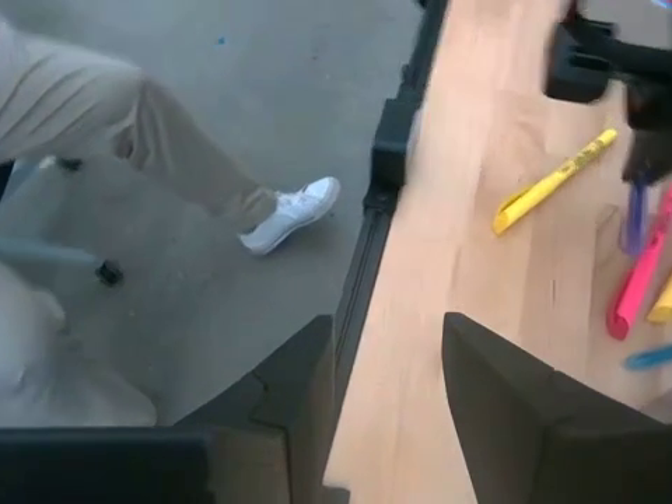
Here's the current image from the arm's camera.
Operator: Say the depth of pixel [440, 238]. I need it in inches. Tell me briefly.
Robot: Around 13.2 inches.
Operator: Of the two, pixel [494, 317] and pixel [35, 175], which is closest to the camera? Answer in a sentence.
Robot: Pixel [494, 317] is closer.
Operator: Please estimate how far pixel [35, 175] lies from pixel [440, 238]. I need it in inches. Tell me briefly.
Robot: Just about 56.0 inches.
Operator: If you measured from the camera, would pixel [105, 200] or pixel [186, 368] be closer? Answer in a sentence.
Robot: Pixel [186, 368] sits closer.
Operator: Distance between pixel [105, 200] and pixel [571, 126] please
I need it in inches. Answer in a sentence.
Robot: It comes to 50.1 inches.
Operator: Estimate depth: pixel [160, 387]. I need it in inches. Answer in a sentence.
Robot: The depth is 43.6 inches.
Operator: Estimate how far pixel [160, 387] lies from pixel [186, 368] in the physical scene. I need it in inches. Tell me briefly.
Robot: Roughly 2.9 inches in a straight line.
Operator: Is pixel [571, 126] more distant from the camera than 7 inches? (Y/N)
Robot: Y.
